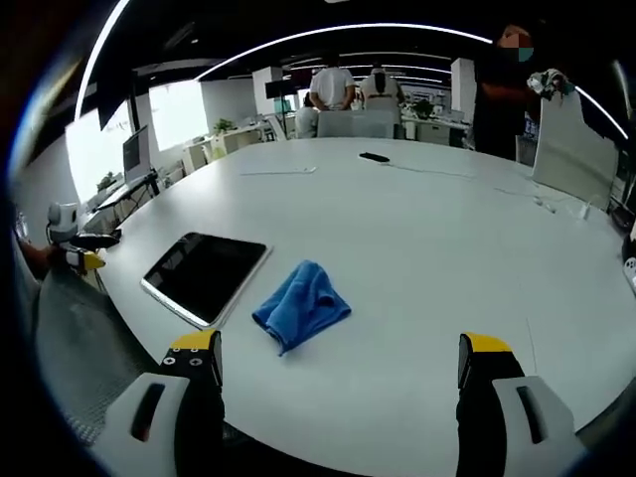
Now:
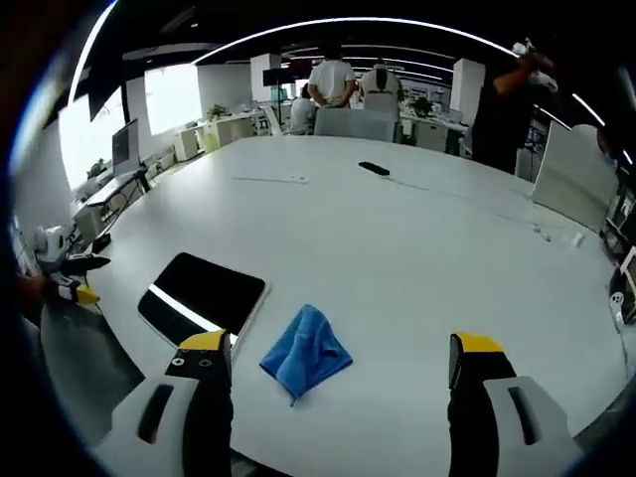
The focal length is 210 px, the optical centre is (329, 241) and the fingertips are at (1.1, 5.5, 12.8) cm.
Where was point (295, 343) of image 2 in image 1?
[290, 289]
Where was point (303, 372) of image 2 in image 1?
[296, 317]
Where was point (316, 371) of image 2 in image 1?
[310, 320]
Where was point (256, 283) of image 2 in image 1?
[257, 247]
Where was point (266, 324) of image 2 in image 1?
[264, 280]
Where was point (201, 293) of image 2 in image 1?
[204, 261]
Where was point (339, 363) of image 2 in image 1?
[336, 313]
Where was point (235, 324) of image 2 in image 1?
[233, 283]
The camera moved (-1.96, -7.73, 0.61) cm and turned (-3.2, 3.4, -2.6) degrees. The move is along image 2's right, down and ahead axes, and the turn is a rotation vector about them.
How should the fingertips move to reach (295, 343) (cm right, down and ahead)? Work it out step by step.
Same point in image 1: (290, 289)
Lens distortion: too large to triangulate
Depth by eye ≈ 21.5 cm
Right of the camera ≈ -3.8 cm
Down from the camera ≈ 11.5 cm
Offset = (right, down, depth) - fingertips = (-3.8, 11.5, 21.5) - (1.1, 5.5, 12.8) = (-4.9, 6.0, 8.7) cm
Is that point where the fingertips would close? no
